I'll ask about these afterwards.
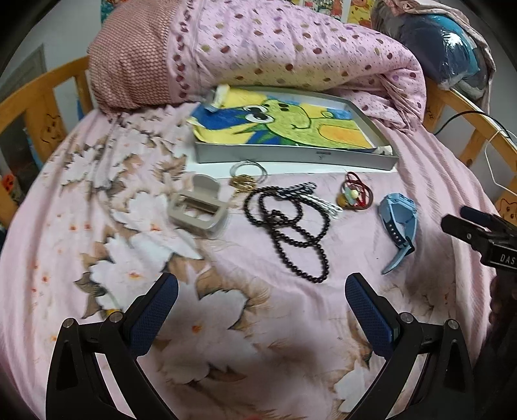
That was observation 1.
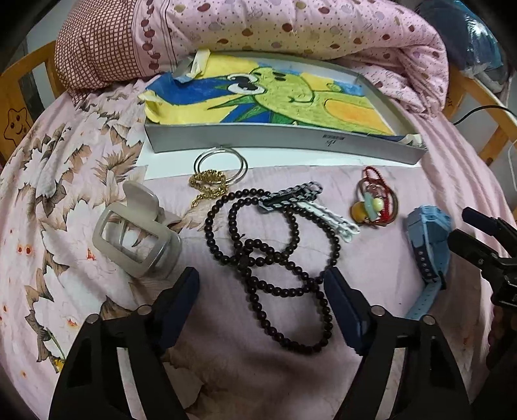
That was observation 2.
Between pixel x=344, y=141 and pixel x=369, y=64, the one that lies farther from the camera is pixel x=369, y=64.
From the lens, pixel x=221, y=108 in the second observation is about 21.6 cm away.
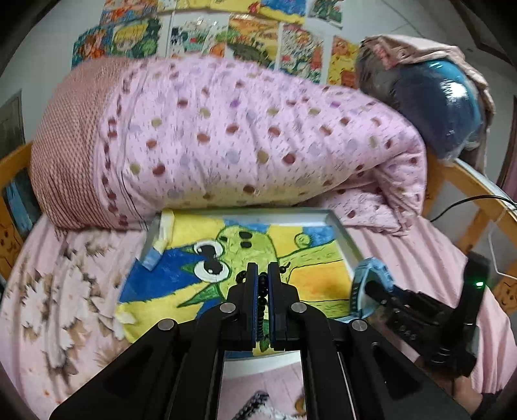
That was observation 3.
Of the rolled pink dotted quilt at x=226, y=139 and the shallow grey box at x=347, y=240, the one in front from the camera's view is the rolled pink dotted quilt.
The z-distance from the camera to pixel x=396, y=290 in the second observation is 12.5 cm.
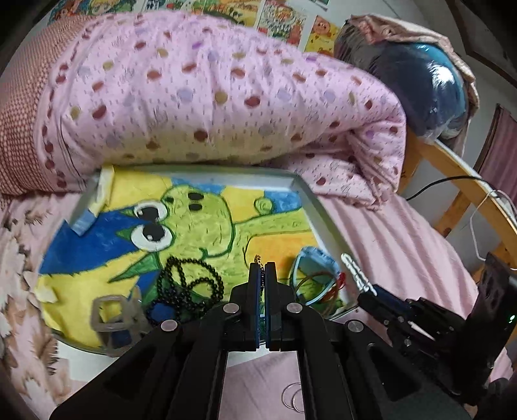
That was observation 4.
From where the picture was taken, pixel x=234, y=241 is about 24.8 cm away.
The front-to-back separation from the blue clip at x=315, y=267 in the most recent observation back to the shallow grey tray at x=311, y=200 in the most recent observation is 10.7 cm.
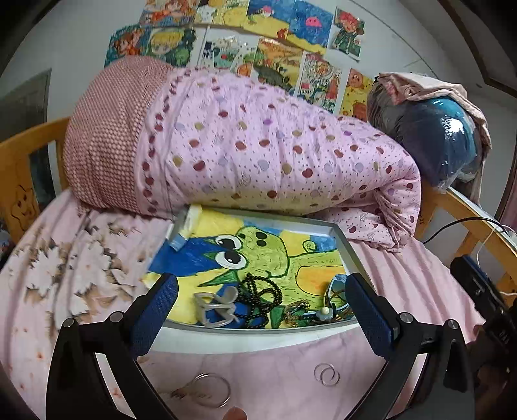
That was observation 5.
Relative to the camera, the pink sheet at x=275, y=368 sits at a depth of 19.3 cm.
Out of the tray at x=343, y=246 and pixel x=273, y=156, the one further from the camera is the tray at x=343, y=246.
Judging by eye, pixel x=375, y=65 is 87.4 cm from the camera.
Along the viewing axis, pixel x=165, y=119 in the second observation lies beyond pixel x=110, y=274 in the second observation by 6.9 cm.
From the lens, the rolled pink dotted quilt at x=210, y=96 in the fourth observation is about 19.5 cm away.
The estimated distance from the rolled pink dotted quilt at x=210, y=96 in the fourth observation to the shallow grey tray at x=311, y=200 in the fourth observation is 22.1 cm.
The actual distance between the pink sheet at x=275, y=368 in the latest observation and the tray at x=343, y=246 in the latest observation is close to 29.9 cm.
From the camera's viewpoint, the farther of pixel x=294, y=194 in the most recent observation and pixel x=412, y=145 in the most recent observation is pixel x=412, y=145 in the most recent observation.
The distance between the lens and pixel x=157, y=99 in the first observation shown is 35.6 cm.
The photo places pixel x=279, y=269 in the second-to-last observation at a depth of 23.4 cm.
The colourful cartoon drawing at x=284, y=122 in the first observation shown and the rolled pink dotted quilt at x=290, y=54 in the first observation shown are 15.9 cm apart.
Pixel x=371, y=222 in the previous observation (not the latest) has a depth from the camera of 34.3 cm.
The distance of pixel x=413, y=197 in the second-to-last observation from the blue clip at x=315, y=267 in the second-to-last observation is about 40.8 cm.
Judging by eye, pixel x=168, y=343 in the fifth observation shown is 19.1 cm from the camera.
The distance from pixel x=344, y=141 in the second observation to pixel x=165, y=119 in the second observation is 19.0 cm.
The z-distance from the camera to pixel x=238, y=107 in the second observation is 22.0 cm.
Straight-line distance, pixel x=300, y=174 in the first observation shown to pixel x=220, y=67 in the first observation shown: 28.2 cm.
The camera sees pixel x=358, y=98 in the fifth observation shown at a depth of 100.9 cm.
